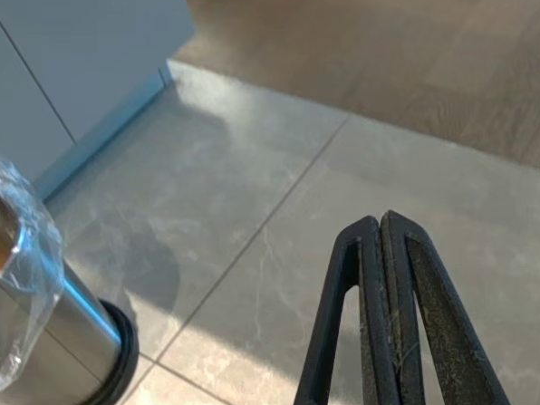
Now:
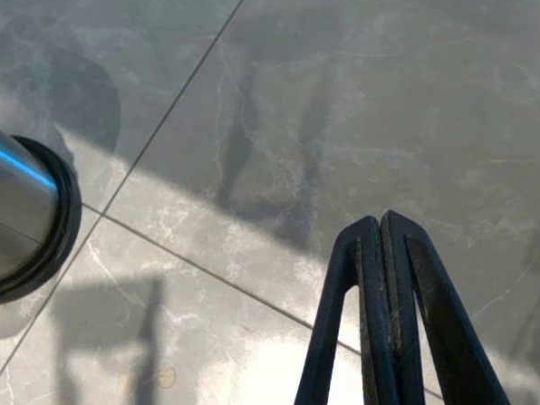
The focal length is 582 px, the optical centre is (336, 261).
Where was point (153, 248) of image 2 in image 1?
[196, 391]
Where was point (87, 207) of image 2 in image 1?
[143, 355]
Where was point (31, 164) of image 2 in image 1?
[104, 316]
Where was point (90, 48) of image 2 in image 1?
[161, 233]
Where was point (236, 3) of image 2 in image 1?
[279, 201]
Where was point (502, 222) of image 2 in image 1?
[502, 370]
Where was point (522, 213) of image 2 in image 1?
[519, 362]
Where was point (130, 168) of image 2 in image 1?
[183, 325]
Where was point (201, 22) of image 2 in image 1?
[251, 214]
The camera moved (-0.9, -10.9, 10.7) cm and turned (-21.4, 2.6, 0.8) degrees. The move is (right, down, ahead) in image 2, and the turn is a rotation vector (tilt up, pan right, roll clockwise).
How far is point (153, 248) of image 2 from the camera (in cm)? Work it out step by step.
Same point in image 1: (196, 391)
Lens distortion: small
With the camera's turn undone = (196, 391) rotated by (21.4, -2.6, -0.8) degrees = (170, 173)
Disparity in y = 173 - 248 = -75 px
Pixels from centre = 173 - 261 = -88 px
Depth = (focal length × move down - pixels from centre × move ahead) / disparity = (582 × (-10.9) - (-88) × 10.7) / (-75) = (-6343.8 - (-941.6)) / (-75) = -5402.2 / (-75) = 72.0 cm
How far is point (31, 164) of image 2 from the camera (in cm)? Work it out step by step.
Same point in image 1: (104, 316)
Lens distortion: small
With the camera's turn undone = (104, 316) rotated by (21.4, -2.6, -0.8) degrees = (63, 97)
Disparity in y = 97 - 164 = -67 px
Pixels from centre = 97 - 261 = -164 px
Depth = (focal length × move down - pixels from centre × move ahead) / disparity = (582 × (-10.9) - (-164) × 10.7) / (-67) = (-6343.8 - (-1754.8)) / (-67) = -4589 / (-67) = 68.5 cm
